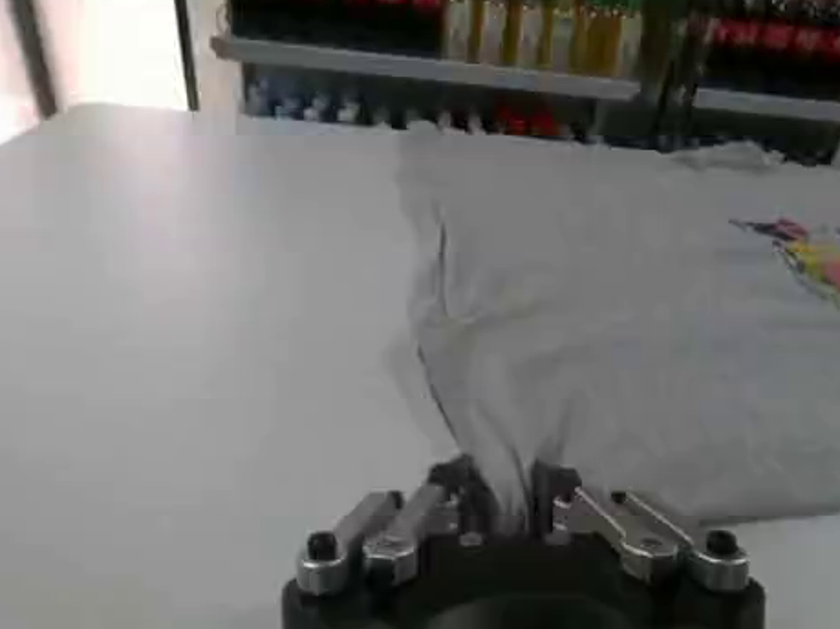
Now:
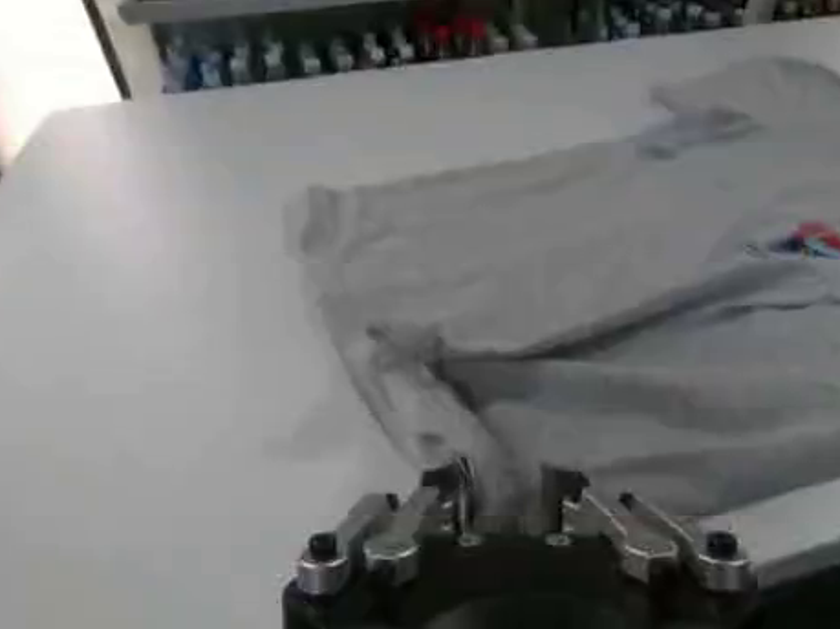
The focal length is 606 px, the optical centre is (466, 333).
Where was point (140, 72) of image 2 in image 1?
[218, 99]
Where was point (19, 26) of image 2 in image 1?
[126, 45]
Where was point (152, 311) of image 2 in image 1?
[57, 329]
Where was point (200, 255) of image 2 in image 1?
[151, 275]
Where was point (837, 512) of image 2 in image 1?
out of view
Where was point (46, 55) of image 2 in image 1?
[143, 75]
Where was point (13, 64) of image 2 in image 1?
[111, 77]
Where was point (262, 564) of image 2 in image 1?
out of view
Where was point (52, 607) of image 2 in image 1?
out of view
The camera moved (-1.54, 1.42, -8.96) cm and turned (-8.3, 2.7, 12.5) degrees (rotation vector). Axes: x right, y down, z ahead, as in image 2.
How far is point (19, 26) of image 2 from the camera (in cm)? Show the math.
In image 1: (126, 45)
Lens distortion: small
Without the rotation = (126, 45) rotated by (8.3, -2.7, -12.5) degrees = (-12, 14)
Parallax in x = -12 − 19 = -31 px
Pixels from centre = -12 − 466 = -478 px
Depth = (focal length × move right − pixels from centre × move ahead) ÷ parallax = (606 × (-1.54) − (-478) × (-8.96)) ÷ (-31) = (-933.24 − 4282.88) ÷ (-31) = -5216.12 ÷ (-31) = 168.3 cm
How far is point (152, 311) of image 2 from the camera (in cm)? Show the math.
In image 1: (57, 329)
Lens distortion: small
Without the rotation = (57, 329) rotated by (8.3, -2.7, -12.5) degrees = (13, 335)
Parallax in x = 13 − 152 = -139 px
Pixels from centre = 13 − 466 = -453 px
Depth = (focal length × move right − pixels from centre × move ahead) ÷ parallax = (606 × (-1.54) − (-453) × (-8.96)) ÷ (-139) = (-933.24 − 4058.88) ÷ (-139) = -4992.12 ÷ (-139) = 35.9 cm
